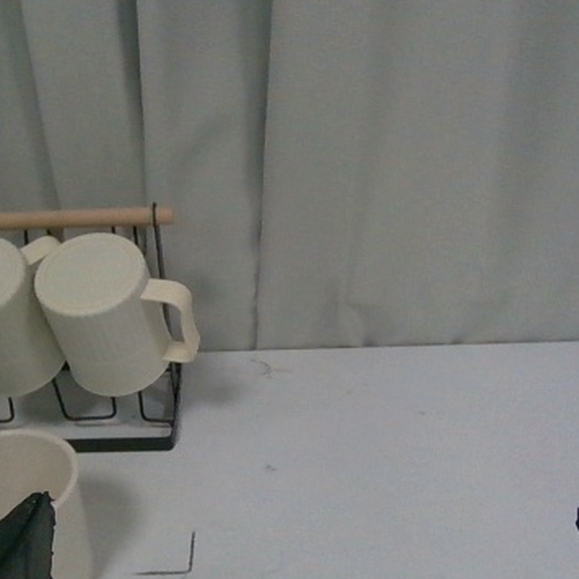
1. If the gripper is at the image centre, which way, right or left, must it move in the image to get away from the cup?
right
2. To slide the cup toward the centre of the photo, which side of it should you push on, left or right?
left
